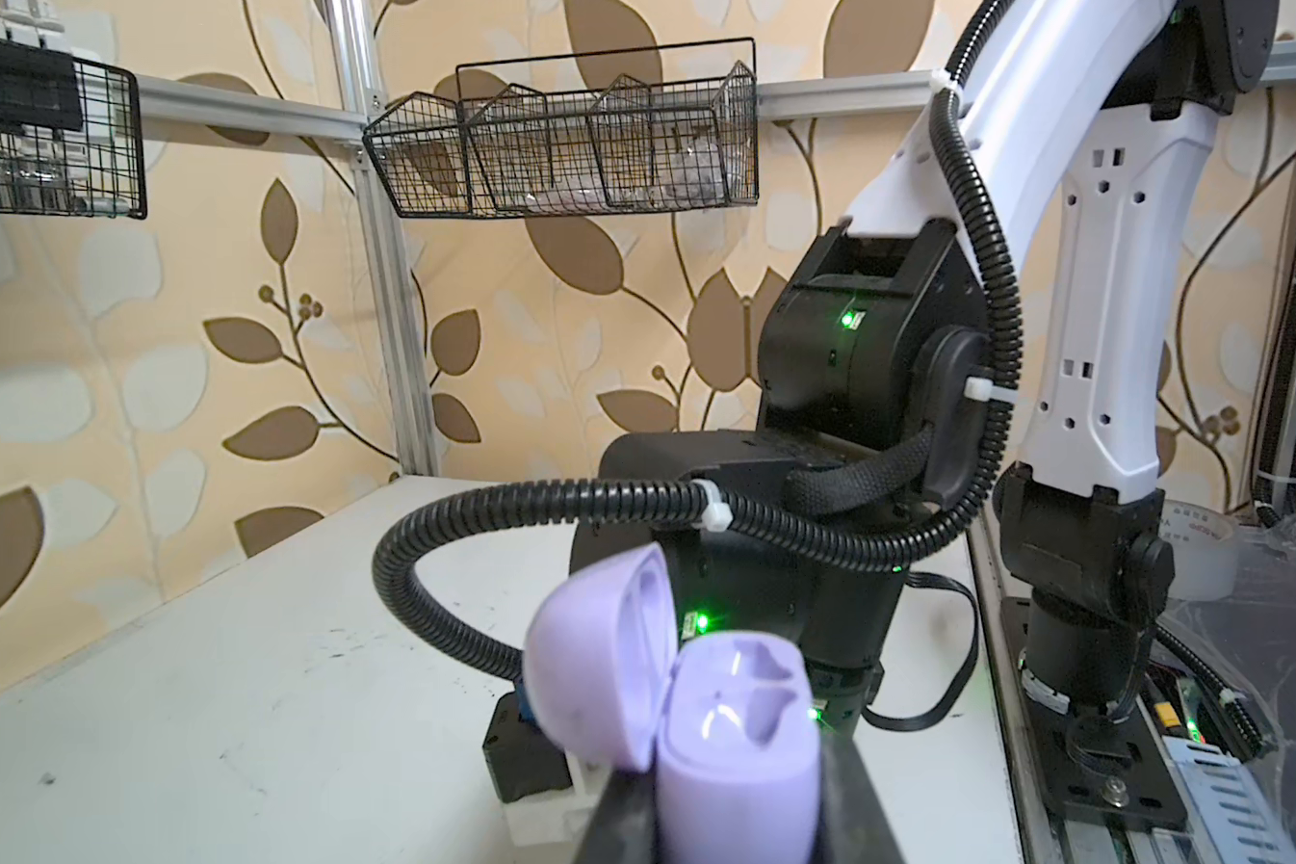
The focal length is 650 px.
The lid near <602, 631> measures 19 millimeters across.
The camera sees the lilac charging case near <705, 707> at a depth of 81 millimeters.
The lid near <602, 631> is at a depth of 79 millimeters.
